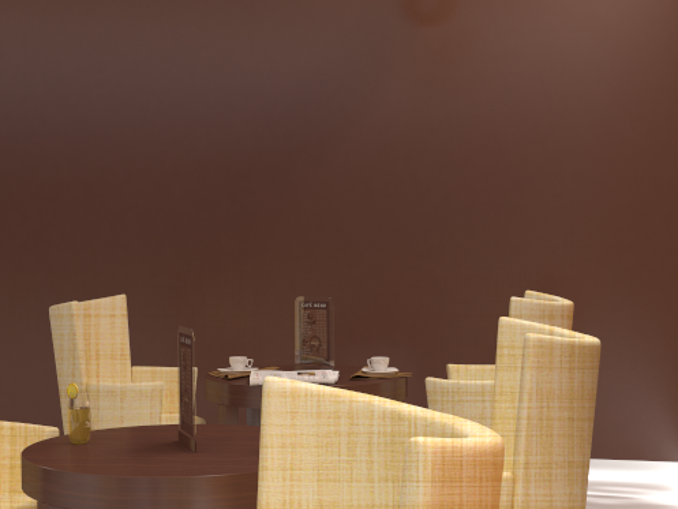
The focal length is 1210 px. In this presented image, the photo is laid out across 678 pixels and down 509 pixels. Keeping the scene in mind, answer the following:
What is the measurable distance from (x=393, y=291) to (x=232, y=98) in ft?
4.56

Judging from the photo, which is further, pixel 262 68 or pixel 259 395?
pixel 262 68

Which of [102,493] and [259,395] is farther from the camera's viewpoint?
[259,395]

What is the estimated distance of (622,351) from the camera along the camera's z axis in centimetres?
643

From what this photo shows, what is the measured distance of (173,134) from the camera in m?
6.74

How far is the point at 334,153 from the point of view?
6672 mm

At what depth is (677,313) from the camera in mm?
6370

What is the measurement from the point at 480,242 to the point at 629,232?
0.75 metres

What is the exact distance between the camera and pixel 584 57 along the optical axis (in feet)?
21.2

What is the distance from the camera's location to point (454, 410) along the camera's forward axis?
16.5 feet

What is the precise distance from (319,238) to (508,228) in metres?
1.01

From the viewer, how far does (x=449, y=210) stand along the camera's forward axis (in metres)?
6.58

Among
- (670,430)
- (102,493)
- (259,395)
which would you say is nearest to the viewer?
(102,493)

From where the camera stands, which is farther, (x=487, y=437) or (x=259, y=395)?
(x=259, y=395)

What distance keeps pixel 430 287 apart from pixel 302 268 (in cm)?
71

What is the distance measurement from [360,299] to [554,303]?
5.84 ft

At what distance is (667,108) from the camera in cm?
637

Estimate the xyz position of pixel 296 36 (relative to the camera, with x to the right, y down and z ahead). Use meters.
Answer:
(-0.24, -1.20, 6.69)

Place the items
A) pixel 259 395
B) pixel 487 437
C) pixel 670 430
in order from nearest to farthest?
pixel 487 437, pixel 259 395, pixel 670 430

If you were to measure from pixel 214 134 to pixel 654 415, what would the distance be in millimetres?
2771

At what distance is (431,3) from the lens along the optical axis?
6.59 meters

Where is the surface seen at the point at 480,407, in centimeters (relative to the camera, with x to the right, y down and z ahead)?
(57, 62, 499)

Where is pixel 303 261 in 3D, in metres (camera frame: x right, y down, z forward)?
(-0.20, 0.04, 6.70)
